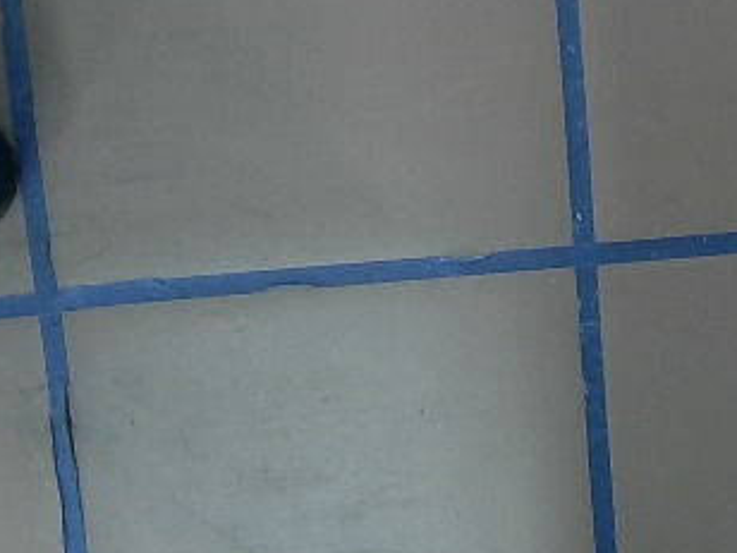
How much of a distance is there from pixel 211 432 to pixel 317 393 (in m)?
0.051

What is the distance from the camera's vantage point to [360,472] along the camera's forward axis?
0.504 metres

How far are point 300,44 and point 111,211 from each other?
0.112 meters

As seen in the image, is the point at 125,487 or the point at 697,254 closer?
the point at 697,254

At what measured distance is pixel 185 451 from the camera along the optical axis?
1.679ft

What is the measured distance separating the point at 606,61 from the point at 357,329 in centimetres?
16.2

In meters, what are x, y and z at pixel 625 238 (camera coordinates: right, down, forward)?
(0.114, -0.017, 0.485)

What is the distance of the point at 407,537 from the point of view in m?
0.503

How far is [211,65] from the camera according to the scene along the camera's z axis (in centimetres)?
50.2

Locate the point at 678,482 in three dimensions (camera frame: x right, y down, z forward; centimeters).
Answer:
(14.0, 9.4, 48.8)

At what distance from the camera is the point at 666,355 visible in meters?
0.486

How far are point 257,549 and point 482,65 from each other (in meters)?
0.240

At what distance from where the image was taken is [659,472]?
0.489 meters

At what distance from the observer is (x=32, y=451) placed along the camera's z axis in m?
0.519

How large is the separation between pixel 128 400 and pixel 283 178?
0.123 metres

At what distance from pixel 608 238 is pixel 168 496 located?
0.758 ft

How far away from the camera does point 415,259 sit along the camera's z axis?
0.496 metres

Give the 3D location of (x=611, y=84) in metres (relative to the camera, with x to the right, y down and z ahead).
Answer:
(0.107, -0.085, 0.483)

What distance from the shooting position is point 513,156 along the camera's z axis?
489mm
